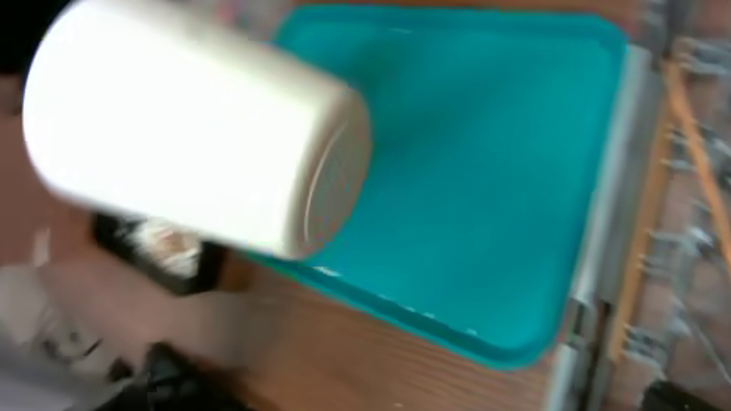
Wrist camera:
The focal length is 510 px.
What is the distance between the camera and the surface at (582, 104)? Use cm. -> I'd estimate 41.4 centimetres.
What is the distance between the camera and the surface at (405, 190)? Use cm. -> I'd estimate 50.6 centimetres.
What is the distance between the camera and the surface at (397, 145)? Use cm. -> I'd estimate 52.0 centimetres.
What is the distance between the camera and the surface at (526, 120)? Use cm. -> I'd estimate 44.1 centimetres.
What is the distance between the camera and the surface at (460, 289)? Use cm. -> I'd estimate 45.8 centimetres.
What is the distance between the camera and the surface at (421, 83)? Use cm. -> I'd estimate 51.2 centimetres.
